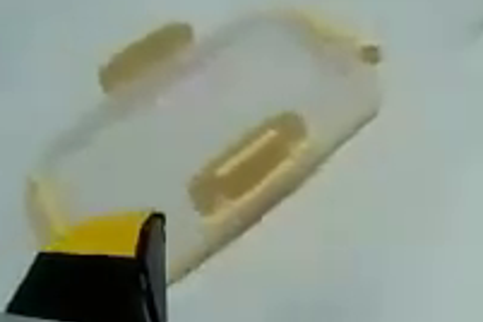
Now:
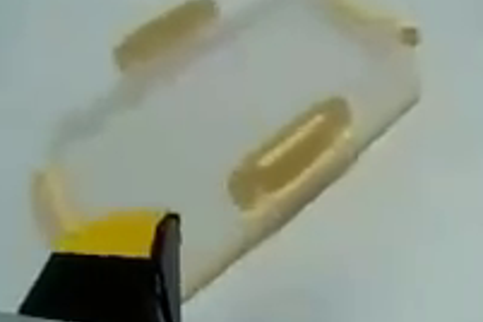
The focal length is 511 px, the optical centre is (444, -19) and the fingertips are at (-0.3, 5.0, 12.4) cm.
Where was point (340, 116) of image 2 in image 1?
[294, 130]
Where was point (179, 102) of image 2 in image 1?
[159, 118]
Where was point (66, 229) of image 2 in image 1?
[55, 231]
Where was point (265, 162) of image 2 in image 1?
[222, 171]
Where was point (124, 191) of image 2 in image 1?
[110, 196]
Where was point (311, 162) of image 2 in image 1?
[269, 172]
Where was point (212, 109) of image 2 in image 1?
[187, 124]
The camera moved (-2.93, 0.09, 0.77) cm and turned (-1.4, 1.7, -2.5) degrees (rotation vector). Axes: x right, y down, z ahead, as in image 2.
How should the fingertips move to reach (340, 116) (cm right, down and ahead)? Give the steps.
In image 1: (294, 130)
Lens distortion: significant, but it mostly cancels in the depth
Without the rotation = (294, 130) rotated by (1.4, -1.7, 2.5) degrees = (272, 111)
Disparity in x = 272 - 340 = -68 px
Pixels from centre = 272 - 444 = -172 px
Depth = (focal length * move right - pixels from centre * move ahead) / disparity = (511 * (-2.93) - (-172) * 0.77) / (-68) = (-1497.23 - (-132.44)) / (-68) = -1364.79 / (-68) = 20.1 cm
Right of the camera ~ -4.3 cm
Down from the camera ~ 5.5 cm
Offset = (right, down, depth) - fingertips = (-4.3, 5.5, 20.1) - (-0.3, 5.0, 12.4) = (-4.0, 0.5, 7.7) cm
Between the fingers? no
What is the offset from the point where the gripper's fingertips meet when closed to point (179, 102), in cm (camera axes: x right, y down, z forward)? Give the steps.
In image 1: (159, 118)
Lens distortion: too large to triangulate
Estimated depth ~ 21.7 cm
Right of the camera ~ -12.8 cm
Down from the camera ~ 5.8 cm
Offset = (right, down, depth) - fingertips = (-12.8, 5.8, 21.7) - (-0.3, 5.0, 12.4) = (-12.5, 0.8, 9.3) cm
Between the fingers? no
